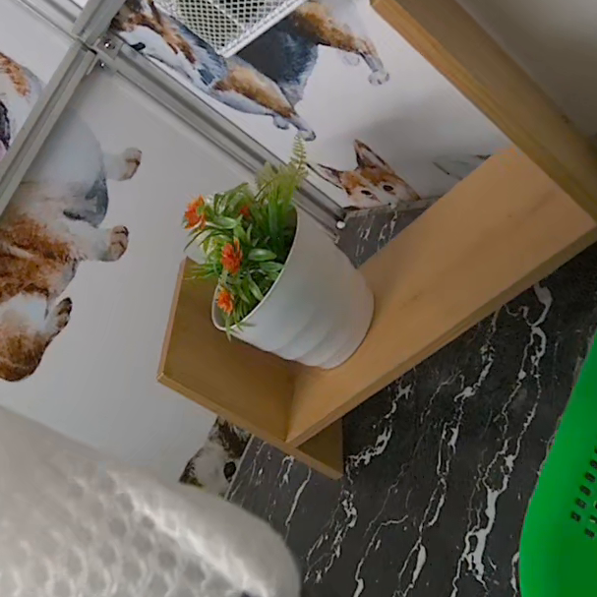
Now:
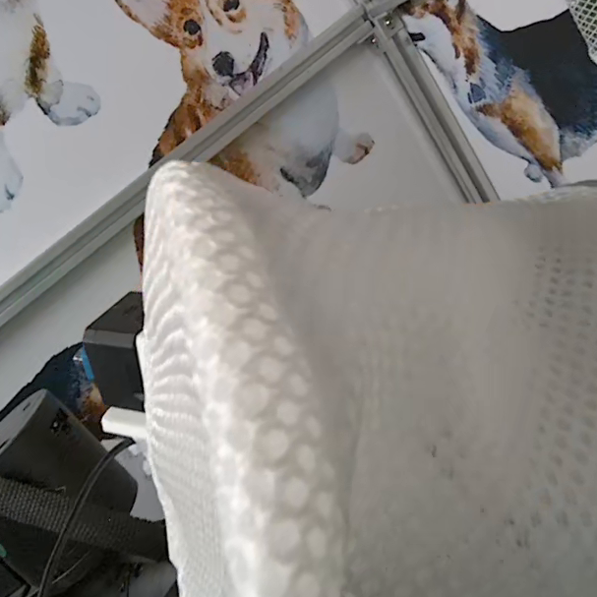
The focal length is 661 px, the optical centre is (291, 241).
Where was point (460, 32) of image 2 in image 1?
[167, 33]
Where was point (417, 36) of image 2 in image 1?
[139, 46]
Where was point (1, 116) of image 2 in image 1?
out of view
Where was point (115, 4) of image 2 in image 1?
out of view
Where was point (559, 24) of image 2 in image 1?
hidden
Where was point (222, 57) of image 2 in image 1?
out of view
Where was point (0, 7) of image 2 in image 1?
out of view
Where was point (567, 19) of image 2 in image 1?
out of view
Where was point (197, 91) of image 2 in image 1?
out of view
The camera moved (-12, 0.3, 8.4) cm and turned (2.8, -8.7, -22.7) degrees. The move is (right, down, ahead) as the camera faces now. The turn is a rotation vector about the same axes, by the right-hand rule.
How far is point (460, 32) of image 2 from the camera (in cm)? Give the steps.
In image 1: (167, 33)
Lens distortion: small, but non-square pixels can throw off triangulation
Depth ≈ 71.3 cm
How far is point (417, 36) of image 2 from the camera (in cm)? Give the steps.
In image 1: (139, 46)
Lens distortion: small, but non-square pixels can throw off triangulation
Depth ≈ 78.0 cm
